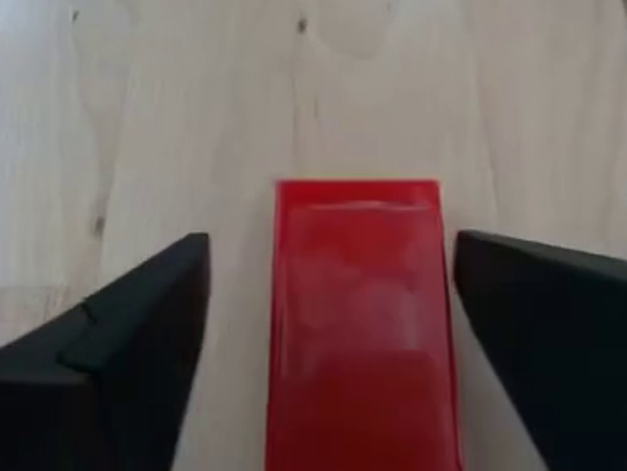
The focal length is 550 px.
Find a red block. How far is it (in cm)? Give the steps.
Location: (360, 310)
Opposite edges: (271, 325), (449, 325)
Apparent span = 449 - 271 = 178 px
Real span ≈ 3.3 cm
Depth = focal length · real span / apparent span = 550 · 3.3 / 178 = 10.2 cm
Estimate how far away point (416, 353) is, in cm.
9.8
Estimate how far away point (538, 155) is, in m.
0.132
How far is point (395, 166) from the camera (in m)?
0.135
